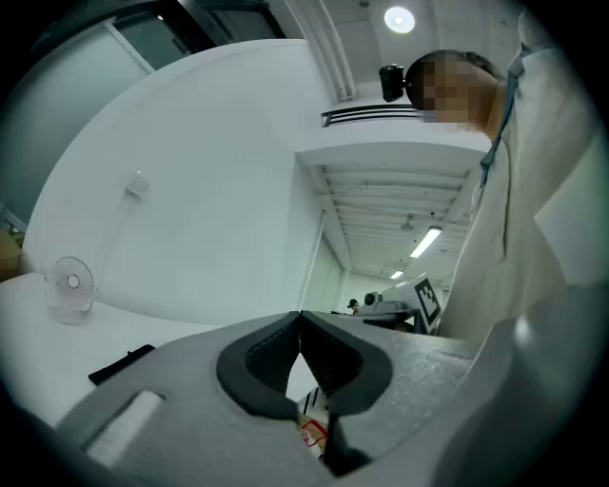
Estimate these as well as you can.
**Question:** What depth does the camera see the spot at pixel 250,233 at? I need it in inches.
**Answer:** 41.3

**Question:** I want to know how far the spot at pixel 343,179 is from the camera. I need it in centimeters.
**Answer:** 187.3

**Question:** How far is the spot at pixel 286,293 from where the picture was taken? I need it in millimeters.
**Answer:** 1571

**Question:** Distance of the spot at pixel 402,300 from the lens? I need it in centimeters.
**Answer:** 15.0

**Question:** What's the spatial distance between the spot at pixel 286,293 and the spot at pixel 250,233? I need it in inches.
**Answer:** 34.0

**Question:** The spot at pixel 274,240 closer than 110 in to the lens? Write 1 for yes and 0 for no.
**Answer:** 1

